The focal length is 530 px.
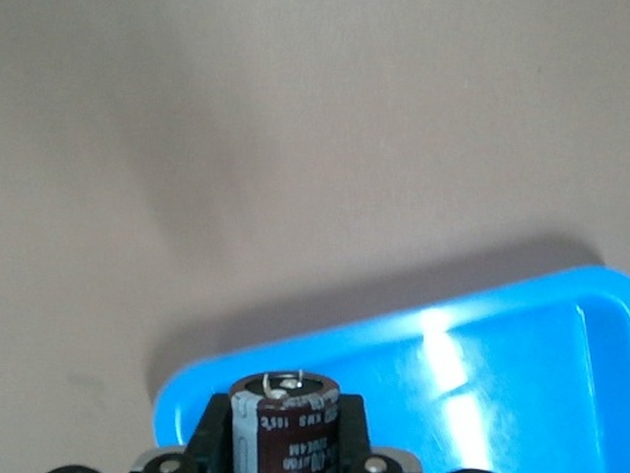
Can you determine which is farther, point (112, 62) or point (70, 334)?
point (70, 334)

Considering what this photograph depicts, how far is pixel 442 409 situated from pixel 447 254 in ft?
0.295

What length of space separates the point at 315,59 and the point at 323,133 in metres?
0.037

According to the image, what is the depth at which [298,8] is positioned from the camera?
0.866ft

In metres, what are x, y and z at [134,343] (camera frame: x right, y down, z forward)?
(-0.099, 0.059, 0.290)

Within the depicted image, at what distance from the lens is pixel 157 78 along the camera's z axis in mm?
267

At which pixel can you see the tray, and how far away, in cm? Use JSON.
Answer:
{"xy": [533, 402], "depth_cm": 30.3}

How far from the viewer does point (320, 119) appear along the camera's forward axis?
273 millimetres

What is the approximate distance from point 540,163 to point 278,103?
14.3 centimetres

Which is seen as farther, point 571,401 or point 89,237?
point 571,401

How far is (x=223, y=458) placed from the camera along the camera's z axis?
13.7 centimetres

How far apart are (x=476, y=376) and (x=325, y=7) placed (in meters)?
0.215

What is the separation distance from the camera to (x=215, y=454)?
12.9 centimetres

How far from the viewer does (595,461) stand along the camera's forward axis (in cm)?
31.2

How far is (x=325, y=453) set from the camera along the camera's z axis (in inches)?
5.31

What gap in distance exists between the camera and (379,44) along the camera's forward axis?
26.8 centimetres

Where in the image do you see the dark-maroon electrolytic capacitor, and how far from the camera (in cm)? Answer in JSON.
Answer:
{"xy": [284, 457], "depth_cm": 13.0}

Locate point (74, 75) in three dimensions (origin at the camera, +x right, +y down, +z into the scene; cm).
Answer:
(-12.0, -8.0, 26.5)
